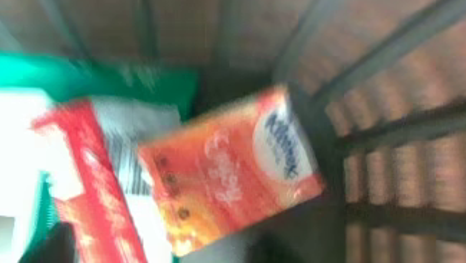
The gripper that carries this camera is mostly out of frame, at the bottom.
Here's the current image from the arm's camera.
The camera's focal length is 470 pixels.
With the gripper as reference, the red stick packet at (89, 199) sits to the left.
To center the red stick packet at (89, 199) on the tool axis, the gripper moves 3.5 cm left and 7.4 cm down.
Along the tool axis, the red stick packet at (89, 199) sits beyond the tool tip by 10.5 cm.
